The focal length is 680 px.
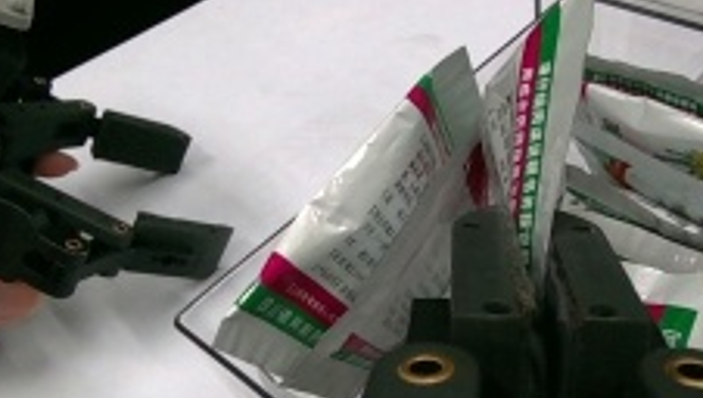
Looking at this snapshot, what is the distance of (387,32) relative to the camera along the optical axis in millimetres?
423

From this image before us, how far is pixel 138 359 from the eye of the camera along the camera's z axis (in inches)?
10.94

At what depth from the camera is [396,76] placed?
386 millimetres

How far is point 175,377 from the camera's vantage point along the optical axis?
0.875ft

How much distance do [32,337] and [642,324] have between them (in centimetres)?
28.2

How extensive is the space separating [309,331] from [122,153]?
0.718 ft

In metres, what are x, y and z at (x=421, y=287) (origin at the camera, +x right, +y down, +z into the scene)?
(0.017, 0.021, 0.155)

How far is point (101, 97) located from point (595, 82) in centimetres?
32.3

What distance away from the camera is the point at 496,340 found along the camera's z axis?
7.7 cm

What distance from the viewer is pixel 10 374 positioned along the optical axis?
0.287 m

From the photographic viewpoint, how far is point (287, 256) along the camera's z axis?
0.487 feet

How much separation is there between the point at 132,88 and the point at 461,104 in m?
0.322

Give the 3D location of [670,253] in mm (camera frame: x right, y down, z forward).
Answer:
(73, 12, 145)

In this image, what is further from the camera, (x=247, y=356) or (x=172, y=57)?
(x=172, y=57)

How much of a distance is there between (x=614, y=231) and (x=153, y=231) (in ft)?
0.591

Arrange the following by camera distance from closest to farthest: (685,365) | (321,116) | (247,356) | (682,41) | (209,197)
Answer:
(685,365), (247,356), (682,41), (209,197), (321,116)

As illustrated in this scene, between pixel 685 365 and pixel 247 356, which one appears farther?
pixel 247 356

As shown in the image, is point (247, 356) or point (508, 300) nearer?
point (508, 300)

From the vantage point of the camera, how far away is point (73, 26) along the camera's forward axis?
3.931 ft

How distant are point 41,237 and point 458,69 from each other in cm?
16.5

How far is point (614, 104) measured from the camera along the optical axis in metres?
0.189

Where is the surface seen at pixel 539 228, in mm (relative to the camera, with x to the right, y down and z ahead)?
(29, 5, 102)

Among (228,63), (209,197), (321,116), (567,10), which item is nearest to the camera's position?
(567,10)
